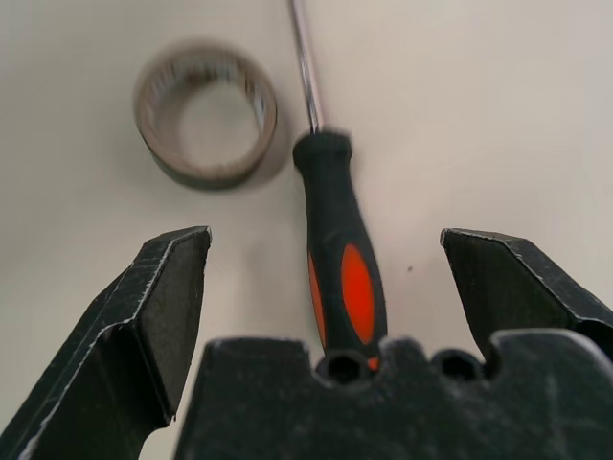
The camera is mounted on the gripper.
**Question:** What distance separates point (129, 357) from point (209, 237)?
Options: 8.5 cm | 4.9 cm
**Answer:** 4.9 cm

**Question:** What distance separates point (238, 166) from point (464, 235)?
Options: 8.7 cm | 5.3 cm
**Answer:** 8.7 cm

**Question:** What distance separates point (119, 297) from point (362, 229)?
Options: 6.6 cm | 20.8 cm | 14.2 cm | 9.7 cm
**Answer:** 9.7 cm

